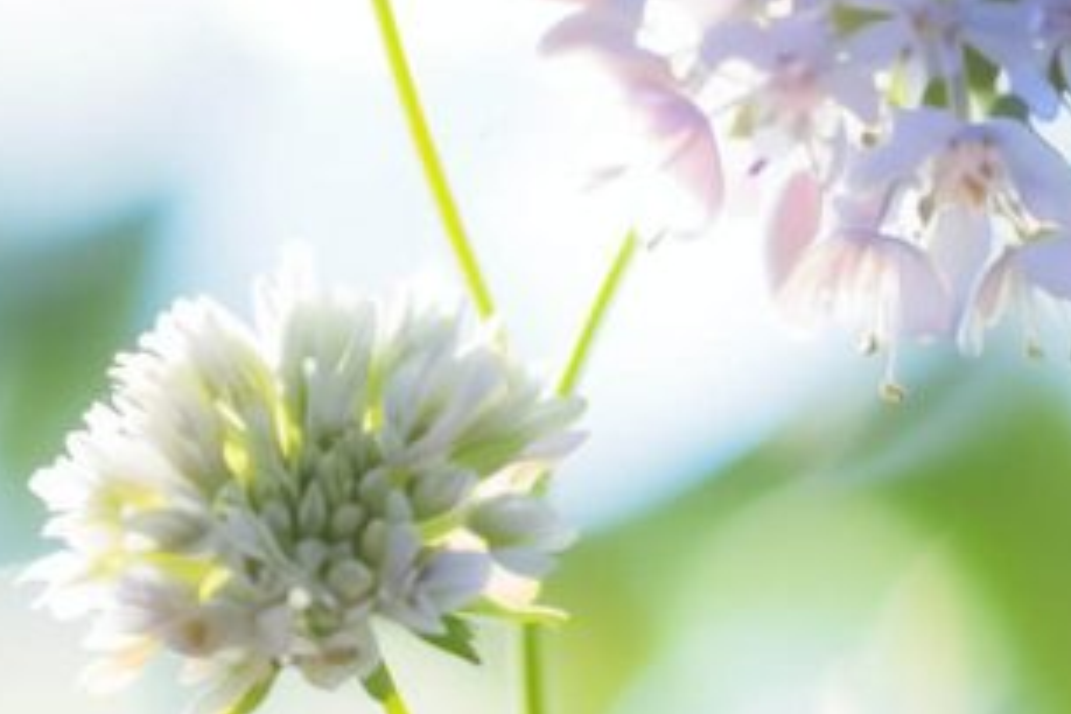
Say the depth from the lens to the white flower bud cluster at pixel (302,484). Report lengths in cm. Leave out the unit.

25.0

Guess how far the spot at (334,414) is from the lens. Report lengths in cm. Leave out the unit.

25.2

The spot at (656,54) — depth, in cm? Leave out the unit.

25.3

